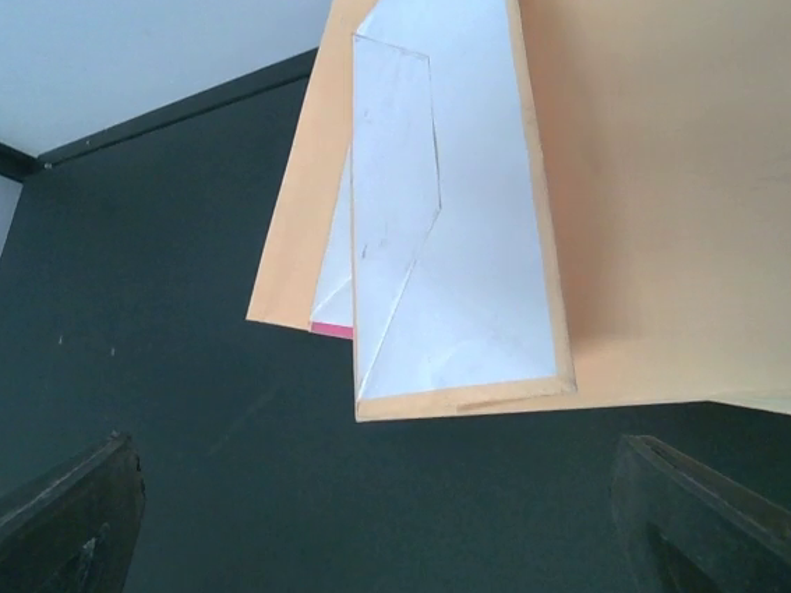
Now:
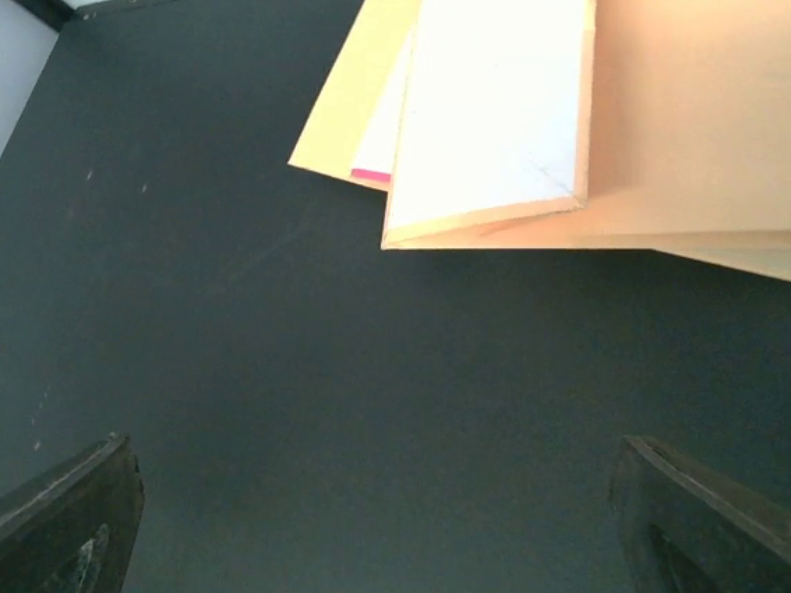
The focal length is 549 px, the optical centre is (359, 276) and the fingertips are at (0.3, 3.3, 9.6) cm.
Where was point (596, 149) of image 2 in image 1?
[574, 308]
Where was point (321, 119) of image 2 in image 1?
[272, 267]
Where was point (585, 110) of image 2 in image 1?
[552, 276]
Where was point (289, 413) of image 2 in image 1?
out of view
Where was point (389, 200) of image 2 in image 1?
[355, 367]
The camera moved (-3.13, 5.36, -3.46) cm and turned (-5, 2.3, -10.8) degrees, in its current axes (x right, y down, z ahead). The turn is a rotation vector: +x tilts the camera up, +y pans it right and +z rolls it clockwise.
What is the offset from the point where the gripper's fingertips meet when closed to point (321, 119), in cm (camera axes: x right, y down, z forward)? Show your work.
In image 1: (272, 267)
Lens distortion: small
Without the rotation = (272, 267) rotated by (5, -2.3, 10.8) degrees = (257, 200)
Disparity in y = 200 - 119 = 81 px
Pixels from centre = 200 - 276 = -76 px
Depth = (focal length · move down - pixels from centre · move ahead) / disparity = (549 · 5.36 - (-76) · (-3.46)) / 81 = (2942.64 - 262.96) / 81 = 2679.68 / 81 = 33.1 cm
Right of the camera = (x - centre x) · depth / focal length = (321 - 359) · 33.1 / 549 = -2.3 cm
Down from the camera = (y - centre y) · depth / focal length = (119 - 276) · 33.1 / 549 = -9.5 cm
From the fingertips = (right, down, depth) - fingertips = (-2.3, -9.5, 33.1) - (0.3, 3.3, 9.6) = (-2.6, -12.8, 23.5) cm
Between the fingers? no
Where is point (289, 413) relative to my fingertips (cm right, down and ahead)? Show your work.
In image 1: out of view, so can't triangulate
Depth ≈ 29.3 cm
Right of the camera = (x - centre x) · depth / focal length = (289 - 359) · 29.3 / 549 = -3.7 cm
Down from the camera = (y - centre y) · depth / focal length = (413 - 276) · 29.3 / 549 = 7.3 cm
From the fingertips = (right, down, depth) - fingertips = (-3.7, 7.3, 29.3) - (0.3, 3.3, 9.6) = (-4.0, 4.0, 19.7) cm
Between the fingers? no
